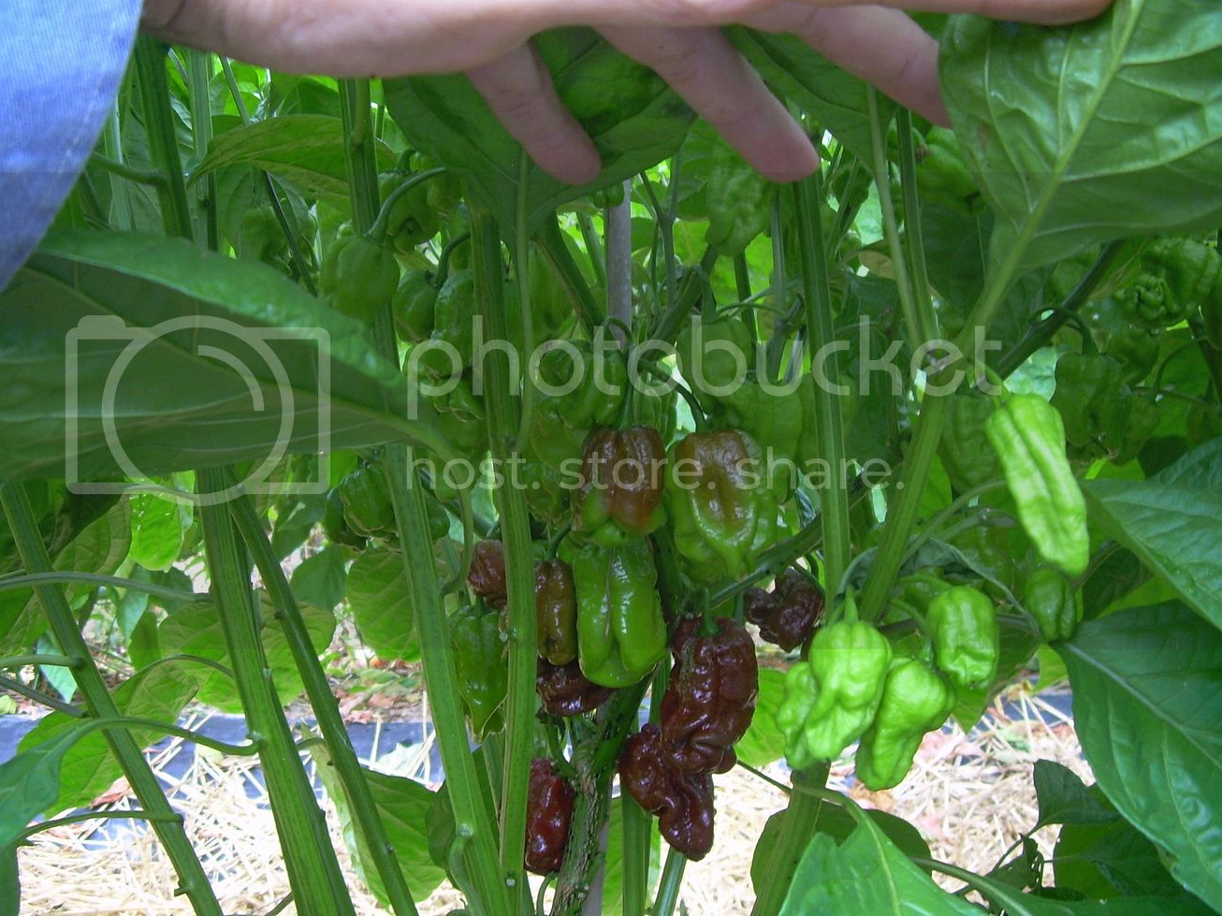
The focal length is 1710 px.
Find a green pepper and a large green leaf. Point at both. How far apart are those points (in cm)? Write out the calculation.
Green pepper: at (1041, 480), depth ≈ 45.1 cm
Large green leaf: at (163, 373), depth ≈ 45.9 cm
Offset across the image ≈ 23.5 cm
Depth offset = 45.9 − 45.1 = 0.8 cm
Distance = √(offset across the image² + depth offset²) = √(23.5² + 0.8²) = 23.5 cm
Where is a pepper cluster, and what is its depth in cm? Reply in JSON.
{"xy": [694, 732], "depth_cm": 62.5}
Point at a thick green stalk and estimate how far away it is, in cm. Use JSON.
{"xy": [824, 399], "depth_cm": 55.5}
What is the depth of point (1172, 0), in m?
0.438
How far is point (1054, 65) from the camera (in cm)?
45.4
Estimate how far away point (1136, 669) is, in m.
0.529
